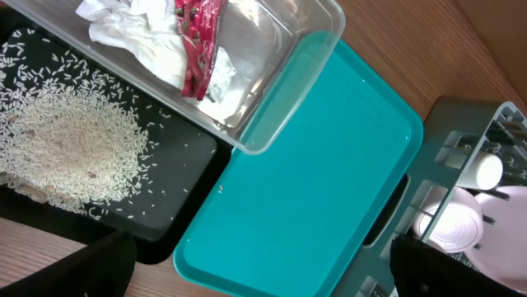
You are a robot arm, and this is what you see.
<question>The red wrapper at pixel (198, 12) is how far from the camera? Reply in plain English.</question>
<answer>The distance from the camera to the red wrapper at pixel (198, 12) is 0.284 meters.</answer>
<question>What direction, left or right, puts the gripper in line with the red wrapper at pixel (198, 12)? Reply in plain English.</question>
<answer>To line up with the red wrapper at pixel (198, 12), the gripper must shift left.</answer>
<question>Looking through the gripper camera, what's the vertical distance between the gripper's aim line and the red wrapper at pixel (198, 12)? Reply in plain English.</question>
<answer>The up/down offset of the red wrapper at pixel (198, 12) from the tool axis, in the gripper's own frame, is 0.078 meters up.</answer>
